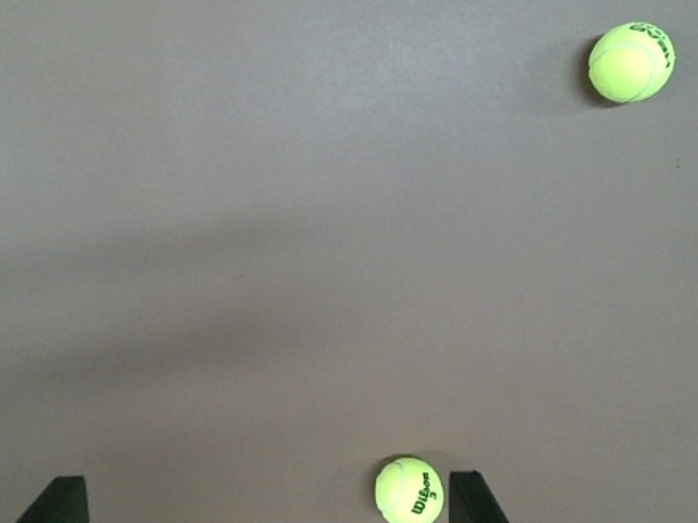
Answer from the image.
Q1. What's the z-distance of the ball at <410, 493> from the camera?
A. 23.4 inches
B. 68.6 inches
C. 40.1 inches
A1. A

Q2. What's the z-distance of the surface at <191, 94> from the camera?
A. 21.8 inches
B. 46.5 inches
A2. A

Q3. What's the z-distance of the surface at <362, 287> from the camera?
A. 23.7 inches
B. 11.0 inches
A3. A

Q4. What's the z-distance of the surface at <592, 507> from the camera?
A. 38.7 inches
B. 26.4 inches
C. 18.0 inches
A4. B

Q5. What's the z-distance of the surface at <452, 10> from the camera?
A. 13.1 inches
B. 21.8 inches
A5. B

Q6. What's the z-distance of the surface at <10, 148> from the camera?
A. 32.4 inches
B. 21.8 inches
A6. B

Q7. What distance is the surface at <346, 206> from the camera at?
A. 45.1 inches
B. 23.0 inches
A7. B

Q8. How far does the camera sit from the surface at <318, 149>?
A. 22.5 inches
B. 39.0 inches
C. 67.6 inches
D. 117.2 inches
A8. A

